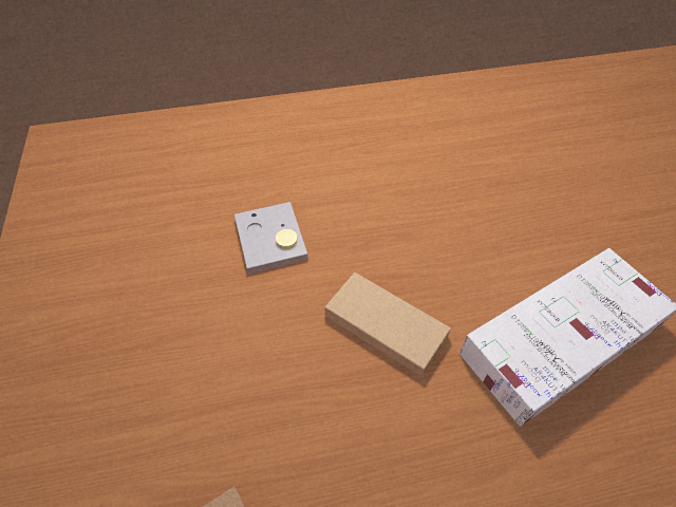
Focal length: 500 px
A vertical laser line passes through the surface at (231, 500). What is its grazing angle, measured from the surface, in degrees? 90°
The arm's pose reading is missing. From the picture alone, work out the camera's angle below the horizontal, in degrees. 53°
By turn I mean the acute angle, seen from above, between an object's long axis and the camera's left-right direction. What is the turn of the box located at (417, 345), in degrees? 36°
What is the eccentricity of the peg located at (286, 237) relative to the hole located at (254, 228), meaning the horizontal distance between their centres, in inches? 1.7 inches
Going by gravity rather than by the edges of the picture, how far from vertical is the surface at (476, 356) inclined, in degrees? 1°
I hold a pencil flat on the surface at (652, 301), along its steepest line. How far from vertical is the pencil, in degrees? 90°
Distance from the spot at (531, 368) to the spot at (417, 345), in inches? 4.0 inches
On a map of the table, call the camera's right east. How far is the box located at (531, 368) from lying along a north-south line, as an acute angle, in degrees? 59°
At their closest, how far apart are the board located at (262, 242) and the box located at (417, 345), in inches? 2.3 inches
